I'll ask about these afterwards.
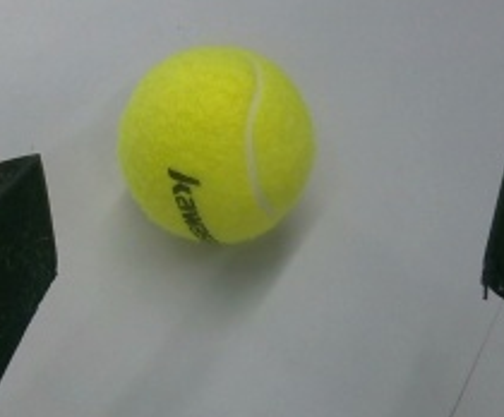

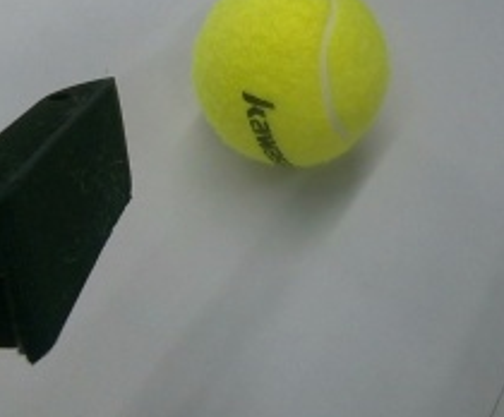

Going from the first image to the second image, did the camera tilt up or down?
Down
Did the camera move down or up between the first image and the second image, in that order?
Down
